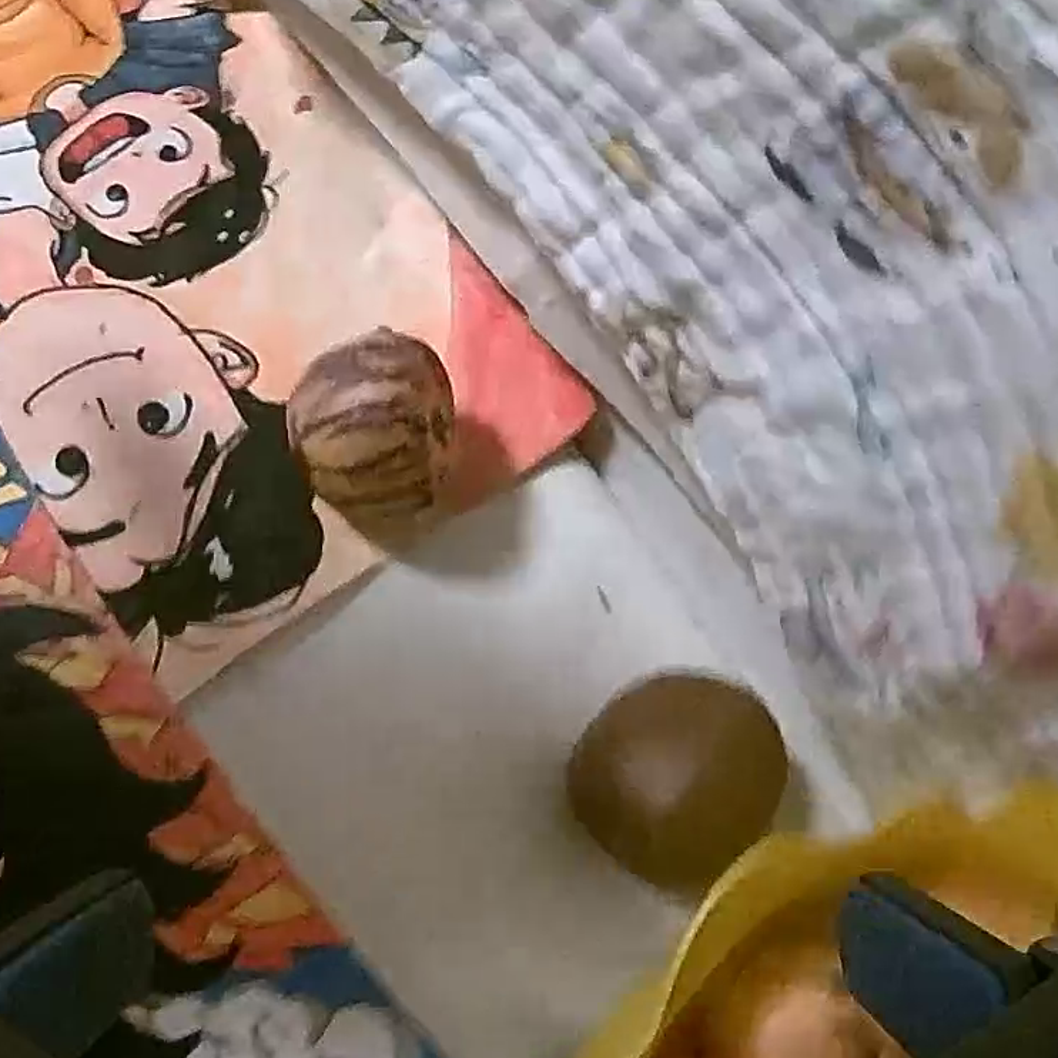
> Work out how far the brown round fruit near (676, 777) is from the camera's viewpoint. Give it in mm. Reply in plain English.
From the viewpoint of this photo, the brown round fruit near (676, 777) is 275 millimeters away.
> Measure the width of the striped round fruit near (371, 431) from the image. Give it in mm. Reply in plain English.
For the striped round fruit near (371, 431), the width is 45 millimeters.
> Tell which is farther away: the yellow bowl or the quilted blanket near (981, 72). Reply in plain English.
Of the two, the yellow bowl and the quilted blanket, the farther is the yellow bowl.
